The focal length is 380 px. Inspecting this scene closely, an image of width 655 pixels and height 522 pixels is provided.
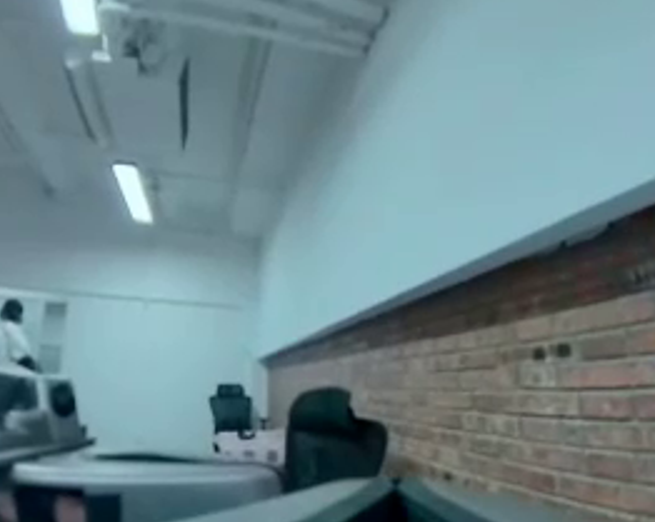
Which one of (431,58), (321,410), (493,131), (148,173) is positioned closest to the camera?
(493,131)

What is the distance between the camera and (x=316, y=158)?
2.509 meters

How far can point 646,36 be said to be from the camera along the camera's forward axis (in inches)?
16.29

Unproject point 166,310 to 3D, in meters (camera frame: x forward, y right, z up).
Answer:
(4.386, -1.918, -0.562)

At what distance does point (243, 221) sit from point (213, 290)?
91.5 cm

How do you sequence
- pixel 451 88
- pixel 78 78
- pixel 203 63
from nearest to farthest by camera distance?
1. pixel 451 88
2. pixel 78 78
3. pixel 203 63

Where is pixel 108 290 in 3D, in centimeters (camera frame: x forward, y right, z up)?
(430.5, -261.0, -31.4)

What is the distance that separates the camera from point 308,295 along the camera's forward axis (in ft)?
7.330

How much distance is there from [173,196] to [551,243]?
13.768 ft

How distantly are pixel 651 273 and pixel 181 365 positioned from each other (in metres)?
4.512

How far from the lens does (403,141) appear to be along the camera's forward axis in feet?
4.026

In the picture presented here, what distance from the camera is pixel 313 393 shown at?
129.9 cm

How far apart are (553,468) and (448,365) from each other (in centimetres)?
44.9

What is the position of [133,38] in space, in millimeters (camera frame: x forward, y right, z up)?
(1812, -1050, 1167)

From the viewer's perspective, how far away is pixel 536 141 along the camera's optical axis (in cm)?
64.1

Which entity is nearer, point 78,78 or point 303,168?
point 78,78

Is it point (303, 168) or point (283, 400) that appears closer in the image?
point (303, 168)

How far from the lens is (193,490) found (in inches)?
4.66

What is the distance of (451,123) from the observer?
0.954 m

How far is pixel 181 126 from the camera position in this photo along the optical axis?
2.442m

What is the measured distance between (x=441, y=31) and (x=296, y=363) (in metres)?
2.549

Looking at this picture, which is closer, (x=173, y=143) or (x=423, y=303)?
(x=423, y=303)

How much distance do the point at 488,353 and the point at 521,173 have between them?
45.8cm
